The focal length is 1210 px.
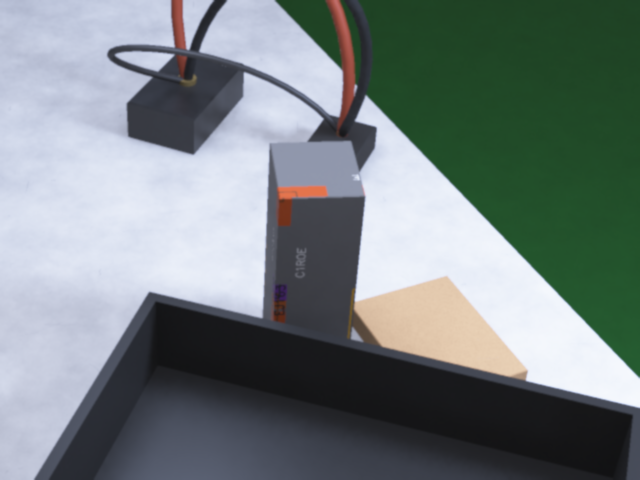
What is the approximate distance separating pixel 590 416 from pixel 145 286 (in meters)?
0.417

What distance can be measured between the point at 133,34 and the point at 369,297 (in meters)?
0.557

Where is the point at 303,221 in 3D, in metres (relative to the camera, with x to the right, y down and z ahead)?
(-0.013, -0.014, 0.916)

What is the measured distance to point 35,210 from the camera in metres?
1.174

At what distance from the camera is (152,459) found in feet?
3.061

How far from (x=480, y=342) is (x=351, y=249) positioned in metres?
0.168

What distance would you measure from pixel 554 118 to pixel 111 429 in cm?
207.2

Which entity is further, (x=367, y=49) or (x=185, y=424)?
(x=367, y=49)

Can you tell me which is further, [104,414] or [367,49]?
[367,49]

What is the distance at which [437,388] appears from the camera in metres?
0.941

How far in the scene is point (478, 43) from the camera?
308.9 centimetres

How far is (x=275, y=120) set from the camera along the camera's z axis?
1326 millimetres

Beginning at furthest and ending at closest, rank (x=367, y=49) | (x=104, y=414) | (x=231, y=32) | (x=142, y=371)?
(x=231, y=32), (x=367, y=49), (x=142, y=371), (x=104, y=414)

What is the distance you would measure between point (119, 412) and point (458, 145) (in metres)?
1.866

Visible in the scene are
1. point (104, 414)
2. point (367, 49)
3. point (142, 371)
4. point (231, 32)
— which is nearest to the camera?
point (104, 414)

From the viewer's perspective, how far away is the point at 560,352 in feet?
3.479

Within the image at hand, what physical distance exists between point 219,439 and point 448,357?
0.678ft

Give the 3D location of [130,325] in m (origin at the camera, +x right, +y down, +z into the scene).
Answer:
(-0.149, 0.067, 0.945)

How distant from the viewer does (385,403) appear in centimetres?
96.6

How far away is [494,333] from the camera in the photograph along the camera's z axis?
1043 mm

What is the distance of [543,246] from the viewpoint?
8.012ft

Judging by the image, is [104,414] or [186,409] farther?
[186,409]

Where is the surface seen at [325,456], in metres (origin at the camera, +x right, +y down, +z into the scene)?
(0.004, 0.170, 0.946)
